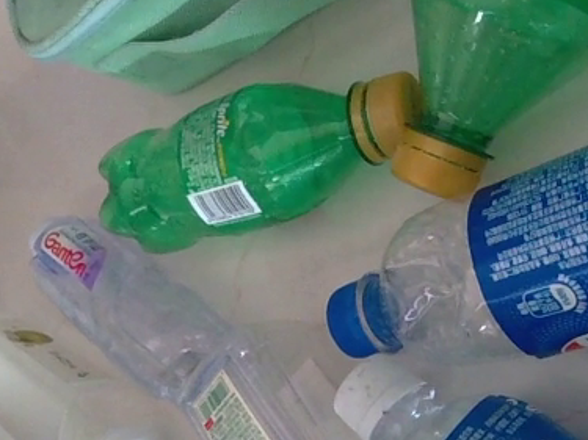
**Question:** If the yellow cap at (436,166) got shoved toward the green Sprite bottle at (265,151), would it move to the right from the camera's view?
**Answer:** no

**Question:** If a cloth were dragged sideways across the view toward the left, which would be the final one it met, the green Sprite bottle at (265,151) or the yellow cap at (436,166)?
**Answer:** the green Sprite bottle

